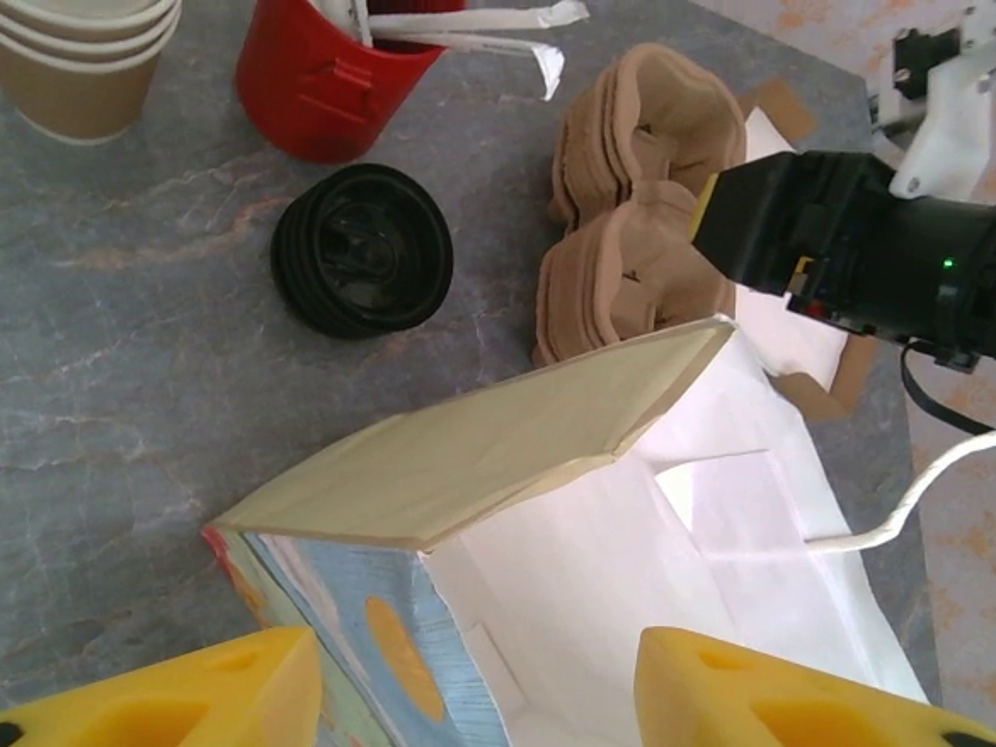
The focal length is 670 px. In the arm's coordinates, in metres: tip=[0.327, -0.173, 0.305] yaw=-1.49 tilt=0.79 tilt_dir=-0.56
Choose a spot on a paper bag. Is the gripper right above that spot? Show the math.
Paper bag: at (649, 480)
Going straight down, the gripper lands at: (189, 558)
Error right in the picture ≈ 0.115 m
Error up in the picture ≈ 0.030 m
Picture right, in the arm's axes = (cos(yaw), sin(yaw)) = (cos(-1.49), sin(-1.49)) = (0.081, -0.997)
Picture up, in the arm's axes = (-sin(yaw), cos(yaw)) = (0.997, 0.081)
Move = error right · picture right + error up · picture up = 0.115 · (0.081, -0.997) + 0.030 · (0.997, 0.081) = (0.039, -0.112) m
Target = tip + move = (0.327, -0.173) + (0.039, -0.112) = (0.366, -0.285) m
Distance to move = √(0.039² + (-0.112)²) = 0.119 m
Lined up (within 0.02 m)? 0.119 ≥ 0.02, so no
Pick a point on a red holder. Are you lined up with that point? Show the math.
Red holder: at (319, 92)
Going straight down, the gripper lands at: (189, 558)
Error right in the picture ≈ 0.041 m
Error up in the picture ≈ 0.231 m
Picture right, in the arm's axes = (cos(yaw), sin(yaw)) = (cos(-1.49), sin(-1.49)) = (0.081, -0.997)
Picture up, in the arm's axes = (-sin(yaw), cos(yaw)) = (0.997, 0.081)
Move = error right · picture right + error up · picture up = 0.041 · (0.081, -0.997) + 0.231 · (0.997, 0.081) = (0.234, -0.022) m
Target = tip + move = (0.327, -0.173) + (0.234, -0.022) = (0.561, -0.195) m
Distance to move = √(0.234² + (-0.022)²) = 0.235 m
Lined up (within 0.02 m)? 0.235 ≥ 0.02, so no
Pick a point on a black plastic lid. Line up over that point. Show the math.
Black plastic lid: at (361, 245)
Going straight down, the gripper lands at: (189, 558)
Error right in the picture ≈ 0.075 m
Error up in the picture ≈ 0.167 m
Picture right, in the arm's axes = (cos(yaw), sin(yaw)) = (cos(-1.49), sin(-1.49)) = (0.081, -0.997)
Picture up, in the arm's axes = (-sin(yaw), cos(yaw)) = (0.997, 0.081)
Move = error right · picture right + error up · picture up = 0.075 · (0.081, -0.997) + 0.167 · (0.997, 0.081) = (0.173, -0.061) m
Target = tip + move = (0.327, -0.173) + (0.173, -0.061) = (0.500, -0.234) m
Distance to move = √(0.173² + (-0.061)²) = 0.183 m
Lined up already (within 0.02 m)? 0.183 ≥ 0.02, so no
